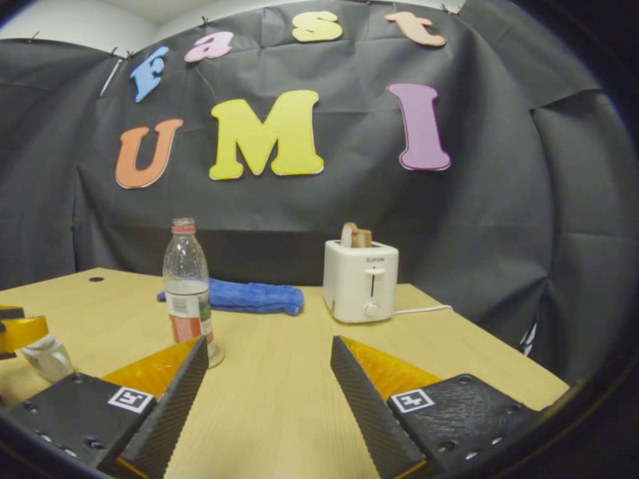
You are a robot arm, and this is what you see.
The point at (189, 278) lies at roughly 28.6 cm from the camera.
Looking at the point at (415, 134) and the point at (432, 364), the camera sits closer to the point at (432, 364).
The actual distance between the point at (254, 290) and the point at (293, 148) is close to 46.4 cm.
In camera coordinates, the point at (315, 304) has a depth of 60.2 cm.
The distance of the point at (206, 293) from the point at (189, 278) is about 3.7 cm.
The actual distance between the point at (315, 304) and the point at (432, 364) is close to 35.0 cm.
